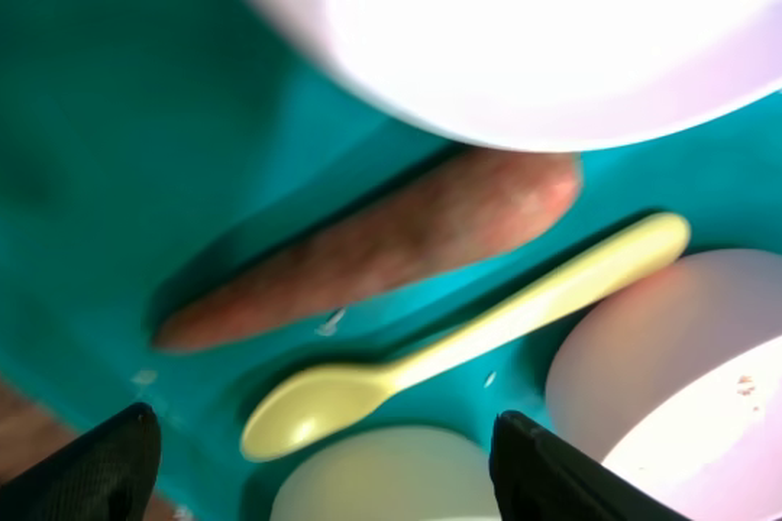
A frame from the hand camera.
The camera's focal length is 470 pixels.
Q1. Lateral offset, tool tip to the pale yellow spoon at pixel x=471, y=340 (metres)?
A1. Right 0.047 m.

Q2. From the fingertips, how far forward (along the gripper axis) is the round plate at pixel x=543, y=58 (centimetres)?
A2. 4.4 cm.

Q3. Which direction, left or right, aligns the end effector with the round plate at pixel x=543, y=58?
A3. Right.

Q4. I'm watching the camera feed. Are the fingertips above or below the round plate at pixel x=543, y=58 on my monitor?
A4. Below.

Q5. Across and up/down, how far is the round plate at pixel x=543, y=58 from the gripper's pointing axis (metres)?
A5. Right 0.049 m / up 0.067 m.

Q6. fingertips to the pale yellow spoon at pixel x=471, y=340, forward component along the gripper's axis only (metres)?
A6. 0.055 m.

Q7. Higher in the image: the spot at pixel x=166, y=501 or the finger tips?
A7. The finger tips.

